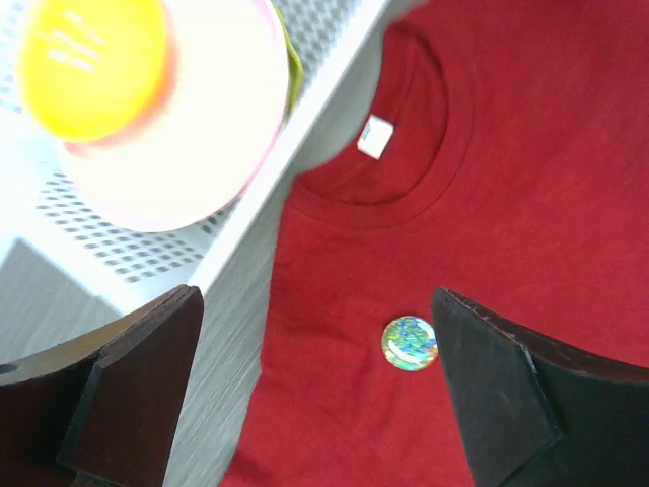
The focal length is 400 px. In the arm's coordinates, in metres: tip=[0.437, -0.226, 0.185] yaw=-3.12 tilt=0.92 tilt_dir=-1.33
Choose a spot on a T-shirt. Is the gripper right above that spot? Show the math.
T-shirt: pixel (503, 195)
Going straight down, the gripper lands at: (376, 272)
Gap right in the picture ≈ 0.093 m
Gap up in the picture ≈ 0.058 m
Picture right, in the arm's axes = (cos(yaw), sin(yaw)) = (cos(-3.12), sin(-3.12)) = (-1.000, -0.022)
Picture up, in the arm's axes = (-sin(yaw), cos(yaw)) = (0.022, -1.000)
Move = gap right × picture right + gap up × picture up = 0.093 × (-1.000, -0.022) + 0.058 × (0.022, -1.000) = (-0.092, -0.060) m
Target = tip + move = (0.437, -0.226) + (-0.092, -0.060) = (0.345, -0.286) m
Distance to move = √((-0.092)² + (-0.060)²) = 0.110 m
Lined up (within 0.02 m)? 0.110 ≥ 0.02, so no
